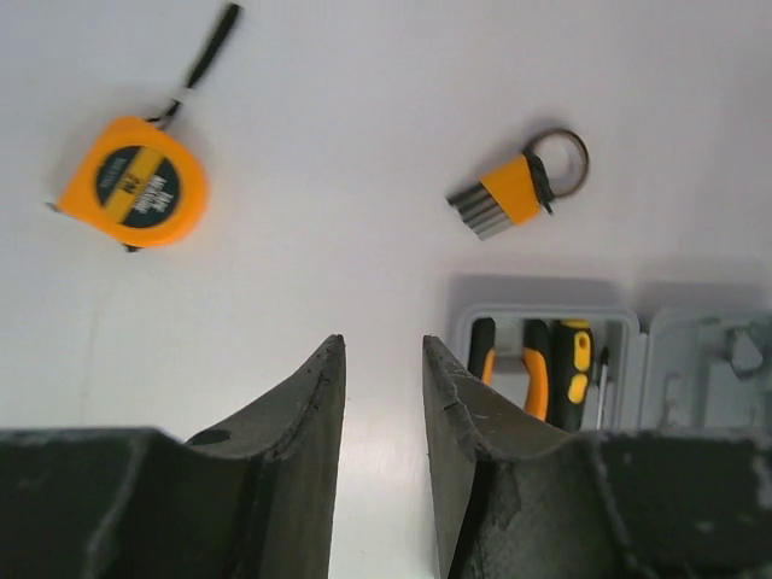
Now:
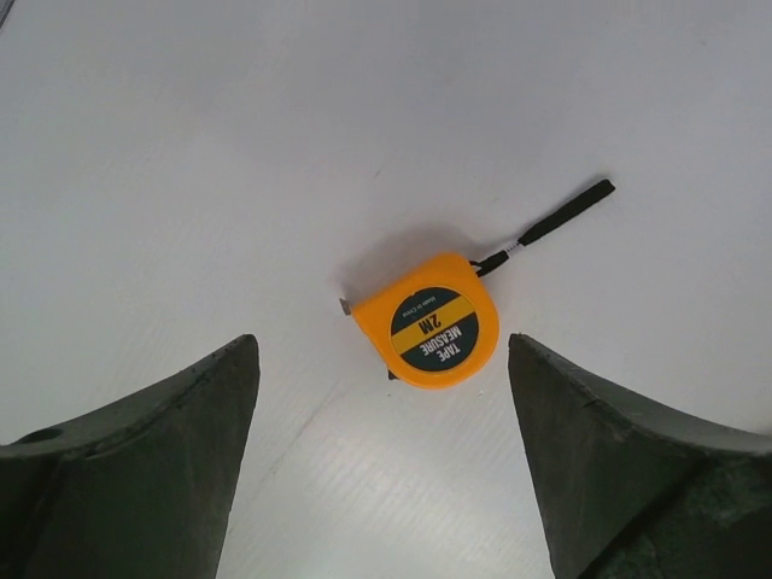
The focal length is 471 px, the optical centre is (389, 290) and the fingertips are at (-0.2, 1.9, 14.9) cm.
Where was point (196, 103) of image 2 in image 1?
out of view
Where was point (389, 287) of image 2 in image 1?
[78, 168]
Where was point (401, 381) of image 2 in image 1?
[141, 249]
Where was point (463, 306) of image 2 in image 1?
[152, 155]
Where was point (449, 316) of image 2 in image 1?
[144, 169]
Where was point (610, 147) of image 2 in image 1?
out of view
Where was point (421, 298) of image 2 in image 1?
[109, 164]
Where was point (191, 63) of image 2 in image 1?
out of view
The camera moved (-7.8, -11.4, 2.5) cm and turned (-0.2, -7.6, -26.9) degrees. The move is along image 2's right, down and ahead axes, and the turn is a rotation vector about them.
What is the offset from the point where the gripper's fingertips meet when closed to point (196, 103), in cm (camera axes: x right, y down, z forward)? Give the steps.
Match in image 1: out of view, so can't triangulate
Depth by eye ≈ 22.0 cm
Right of the camera = (x − centre x) × depth ÷ focal length = (196 − 389) × 22.0 ÷ 471 = -9.0 cm
Down from the camera = (y − centre y) × depth ÷ focal length = (103 − 290) × 22.0 ÷ 471 = -8.7 cm
Offset = (right, down, depth) − fingertips = (-9.0, -8.7, 22.0) − (-0.2, 1.9, 14.9) = (-8.8, -10.6, 7.1) cm
Between the fingers? no
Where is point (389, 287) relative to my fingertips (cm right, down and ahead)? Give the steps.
Match in image 1: (78, 168)
Lens distortion: small
Corrected for the turn = (78, 168) rotated by (0.2, 7.6, 26.9) degrees = (240, 68)
Shift in y = 68 − 287 = -219 px
Pixels from centre = 68 − 290 = -222 px
Depth = (focal length × move down − pixels from centre × move ahead) ÷ shift = (471 × (-11.4) − (-222) × 2.5) ÷ (-219) = (-5369.4 − (-555)) ÷ (-219) = -4814.4 ÷ (-219) = 22.0 cm
Right of the camera = (x − centre x) × depth ÷ focal length = (389 − 389) × 22.0 ÷ 471 = 0.0 cm
Down from the camera = (y − centre y) × depth ÷ focal length = (287 − 290) × 22.0 ÷ 471 = -0.1 cm
Offset = (right, down, depth) − fingertips = (0.0, -0.1, 22.0) − (-0.2, 1.9, 14.9) = (0.2, -2.0, 7.1) cm
Between the fingers? no
